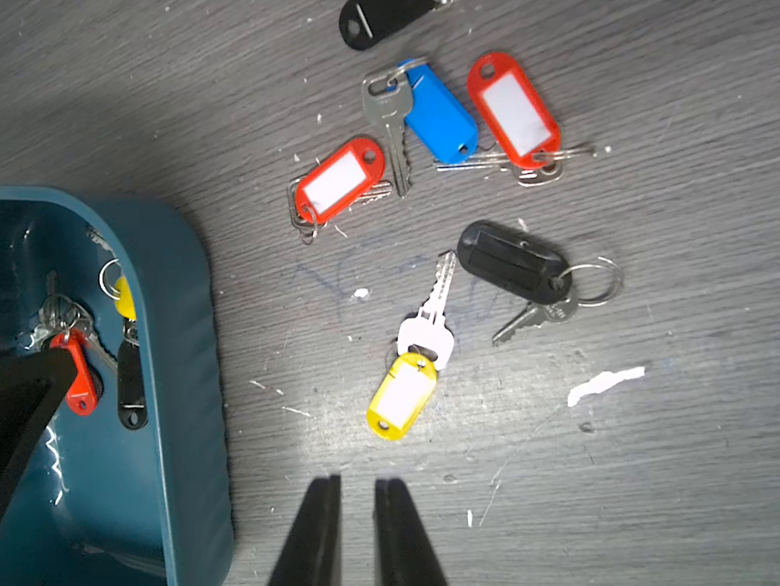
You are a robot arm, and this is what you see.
Right or left? Which way must the red-tagged key at 523,125 be moved for it to appear horizontally centred in the photo? Format: JSON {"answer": "left"}
The bare silver key at 388,102 stays where it is. Does the red-tagged key at 523,125 need to be moved left or right to reach it? Format: JSON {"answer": "left"}
Assuming the camera doesn't move, which way should the black-tagged key at 514,261 be pushed sideways so it sits in the horizontal centre of the image? Format: JSON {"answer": "left"}
